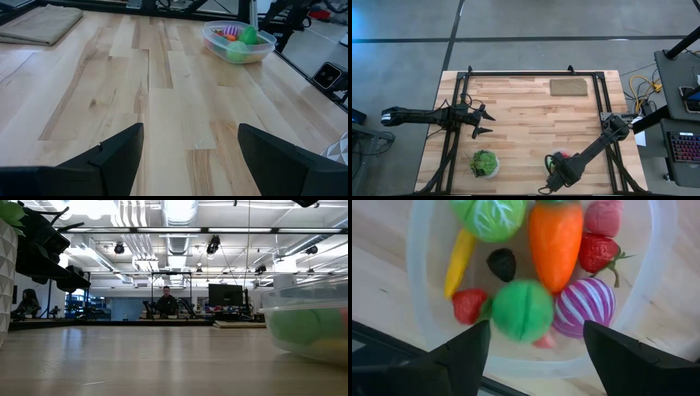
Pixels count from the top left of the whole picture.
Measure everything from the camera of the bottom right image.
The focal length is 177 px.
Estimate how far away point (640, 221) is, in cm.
16.2
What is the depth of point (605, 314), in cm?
14.6
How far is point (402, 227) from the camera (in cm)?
15.4
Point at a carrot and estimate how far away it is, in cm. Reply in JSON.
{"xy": [554, 240], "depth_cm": 12.7}
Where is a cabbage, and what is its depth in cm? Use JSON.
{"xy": [491, 216], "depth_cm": 11.2}
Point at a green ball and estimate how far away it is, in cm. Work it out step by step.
Pixel: (522, 310)
Opposite edges: (502, 287), (545, 333)
Apparent span = √((545 - 502)² + (333 - 287)²) = 63 px
Physical span ≈ 5.0 cm
Depth = focal length · physical span / apparent span = 177 · 5.0 / 63 = 14.0 cm
